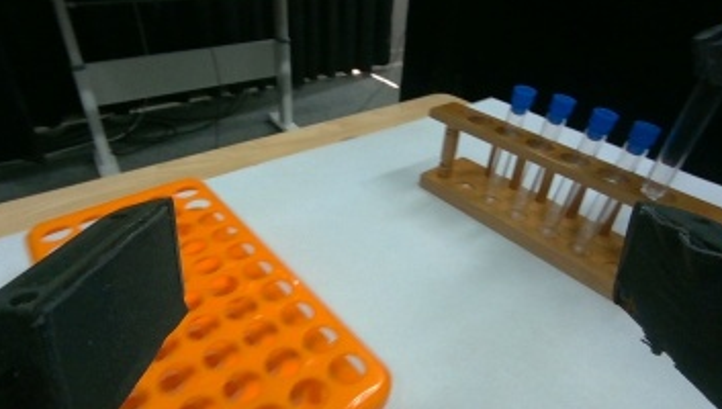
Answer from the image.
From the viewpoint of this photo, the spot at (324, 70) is 252.1cm away.
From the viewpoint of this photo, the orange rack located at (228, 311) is 25.1cm away.
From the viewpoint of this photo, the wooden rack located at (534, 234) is 37.8cm away.
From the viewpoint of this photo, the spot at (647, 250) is 8.0cm away.
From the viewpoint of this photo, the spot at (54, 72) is 179.7cm away.
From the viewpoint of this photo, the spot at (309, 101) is 227.6cm away.
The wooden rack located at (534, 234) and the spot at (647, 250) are 31.4cm apart.
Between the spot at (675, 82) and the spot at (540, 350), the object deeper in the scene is the spot at (675, 82).
